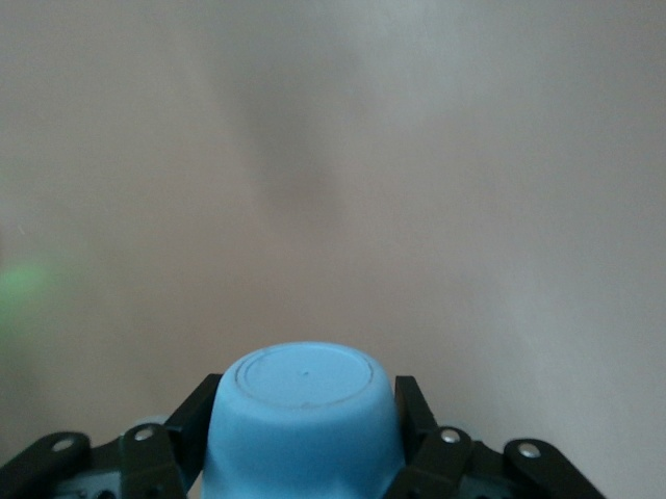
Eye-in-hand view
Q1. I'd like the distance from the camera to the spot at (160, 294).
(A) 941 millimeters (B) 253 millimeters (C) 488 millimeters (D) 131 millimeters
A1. C

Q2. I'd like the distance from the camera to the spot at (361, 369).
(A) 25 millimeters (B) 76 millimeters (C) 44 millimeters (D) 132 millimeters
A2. D

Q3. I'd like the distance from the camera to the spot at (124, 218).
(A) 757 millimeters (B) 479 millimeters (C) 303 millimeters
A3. B

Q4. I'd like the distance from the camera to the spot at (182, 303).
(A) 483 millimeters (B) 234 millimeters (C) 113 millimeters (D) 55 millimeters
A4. A

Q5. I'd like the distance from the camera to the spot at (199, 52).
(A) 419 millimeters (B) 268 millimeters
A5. A

